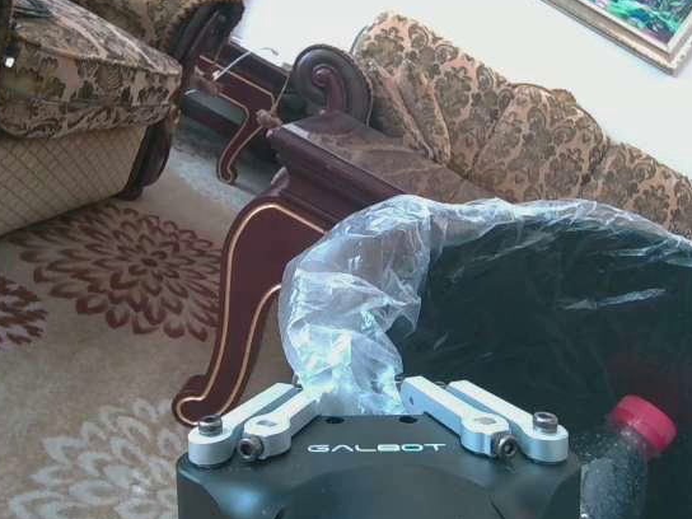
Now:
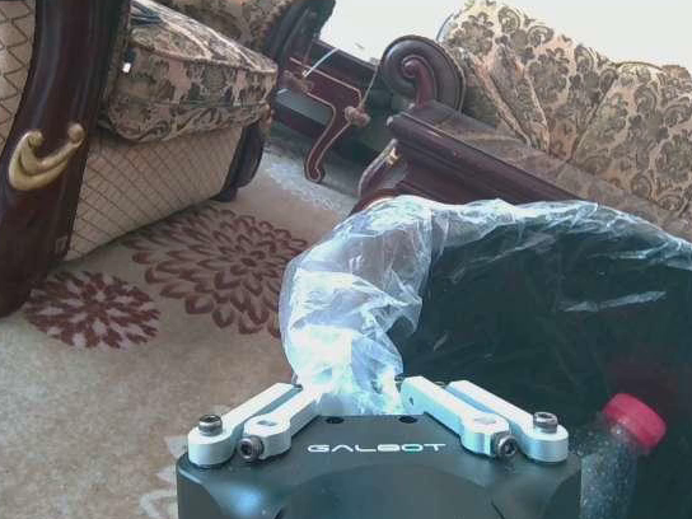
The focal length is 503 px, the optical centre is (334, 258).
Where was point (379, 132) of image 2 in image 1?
hidden
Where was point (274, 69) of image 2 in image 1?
[178, 70]
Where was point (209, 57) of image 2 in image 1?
[103, 56]
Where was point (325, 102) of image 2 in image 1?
[238, 104]
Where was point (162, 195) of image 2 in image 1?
[55, 192]
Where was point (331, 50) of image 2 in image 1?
[244, 53]
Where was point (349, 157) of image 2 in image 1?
[266, 158]
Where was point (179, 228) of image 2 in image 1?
[76, 226]
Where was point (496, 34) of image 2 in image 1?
[406, 49]
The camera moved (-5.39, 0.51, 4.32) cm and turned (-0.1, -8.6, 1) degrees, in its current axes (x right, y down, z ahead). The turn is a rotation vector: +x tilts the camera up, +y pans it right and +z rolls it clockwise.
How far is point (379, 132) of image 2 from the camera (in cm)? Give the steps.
In image 1: hidden, so can't triangulate
Estimated depth ≈ 200.0 cm
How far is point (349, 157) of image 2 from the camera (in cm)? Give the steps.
In image 1: (266, 158)
Lens distortion: small
Corrected for the turn = (266, 158) rotated by (0.1, 8.6, -1) degrees = (340, 159)
Disparity in x = 340 - 349 = -9 px, too small to triangulate
Estimated depth ≈ 240.5 cm
